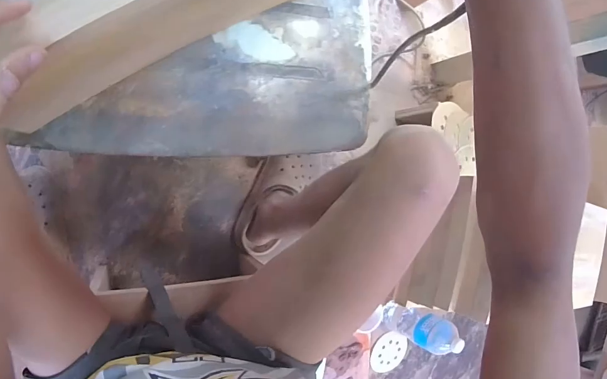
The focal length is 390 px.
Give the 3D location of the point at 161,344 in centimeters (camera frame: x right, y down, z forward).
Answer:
(-16.3, 18.8, 41.4)

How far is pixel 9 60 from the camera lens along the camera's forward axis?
0.488 ft

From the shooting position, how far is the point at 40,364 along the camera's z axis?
0.337 metres

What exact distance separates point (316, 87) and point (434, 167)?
0.576 ft

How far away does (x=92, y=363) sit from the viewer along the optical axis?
36.7cm

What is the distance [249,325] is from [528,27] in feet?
1.416

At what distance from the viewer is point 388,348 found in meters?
0.937

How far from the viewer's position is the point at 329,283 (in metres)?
0.403

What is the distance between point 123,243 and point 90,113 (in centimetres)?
40.5

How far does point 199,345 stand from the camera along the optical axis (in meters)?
0.438

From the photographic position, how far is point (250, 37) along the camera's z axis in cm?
41.7

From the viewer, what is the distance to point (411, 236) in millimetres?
377

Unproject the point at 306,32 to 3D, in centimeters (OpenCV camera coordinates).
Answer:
(0.7, -18.9, 44.4)

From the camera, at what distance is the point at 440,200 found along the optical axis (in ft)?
1.226

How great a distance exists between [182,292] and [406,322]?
589mm

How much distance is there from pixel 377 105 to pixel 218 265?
0.512 m

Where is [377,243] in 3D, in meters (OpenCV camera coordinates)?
(0.074, 0.054, 0.381)
